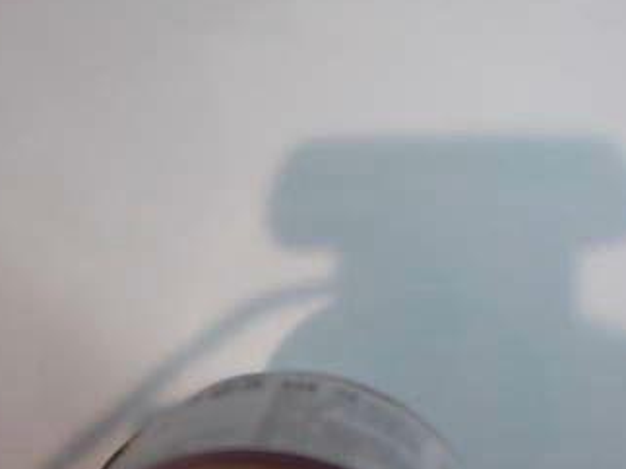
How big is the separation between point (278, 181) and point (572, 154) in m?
0.070

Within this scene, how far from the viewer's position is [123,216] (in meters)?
0.216

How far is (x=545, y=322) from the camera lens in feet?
0.653

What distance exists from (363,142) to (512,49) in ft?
0.138

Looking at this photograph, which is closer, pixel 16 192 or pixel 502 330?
pixel 502 330

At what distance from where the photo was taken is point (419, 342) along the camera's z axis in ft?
0.662

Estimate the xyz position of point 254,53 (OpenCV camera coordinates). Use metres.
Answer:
(-0.014, -0.044, 0.219)

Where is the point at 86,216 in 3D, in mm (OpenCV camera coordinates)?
(-55, -4, 217)

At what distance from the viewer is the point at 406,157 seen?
0.688 feet

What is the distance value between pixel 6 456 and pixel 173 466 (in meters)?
0.146

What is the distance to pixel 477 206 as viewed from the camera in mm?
206

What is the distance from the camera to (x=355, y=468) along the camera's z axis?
0.266 feet

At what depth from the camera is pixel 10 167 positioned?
0.728ft

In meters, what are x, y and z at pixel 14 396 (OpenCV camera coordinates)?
(-0.071, 0.038, 0.212)

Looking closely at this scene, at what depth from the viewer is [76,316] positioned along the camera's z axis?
0.700 feet

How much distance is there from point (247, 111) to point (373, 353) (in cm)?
6.6

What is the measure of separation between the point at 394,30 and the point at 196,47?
49 millimetres

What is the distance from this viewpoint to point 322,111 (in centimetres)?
21.4

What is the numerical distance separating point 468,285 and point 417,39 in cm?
6.1

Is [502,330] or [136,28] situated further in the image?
[136,28]
